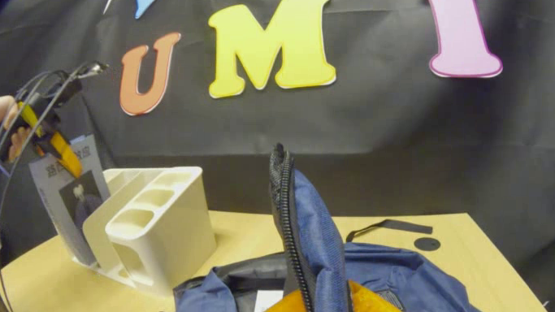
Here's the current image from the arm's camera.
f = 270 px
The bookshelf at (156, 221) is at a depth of 36 cm.
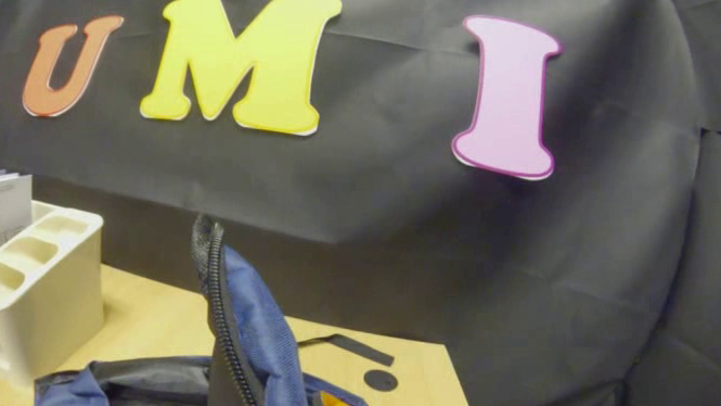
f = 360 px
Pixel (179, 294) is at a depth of 58 cm.
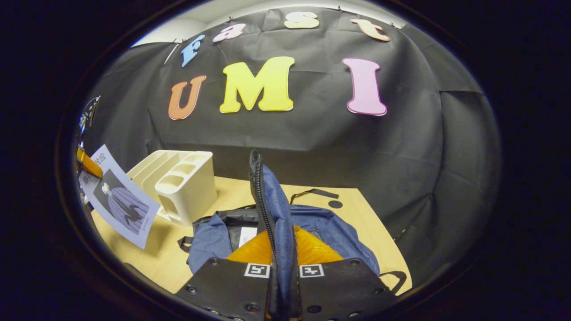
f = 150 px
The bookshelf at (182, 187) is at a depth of 30 cm.
